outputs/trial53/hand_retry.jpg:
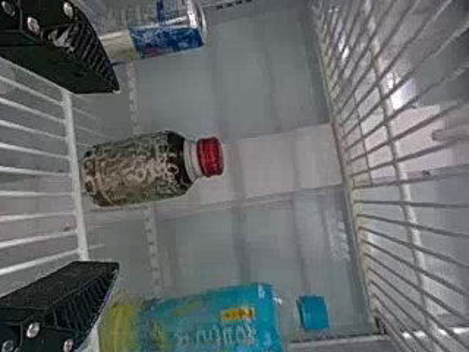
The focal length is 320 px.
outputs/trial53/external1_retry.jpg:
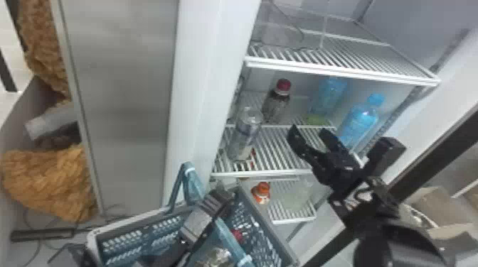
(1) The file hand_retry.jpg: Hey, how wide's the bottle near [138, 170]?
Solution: 6.3cm
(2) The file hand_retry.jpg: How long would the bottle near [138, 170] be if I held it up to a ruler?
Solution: 13.1cm
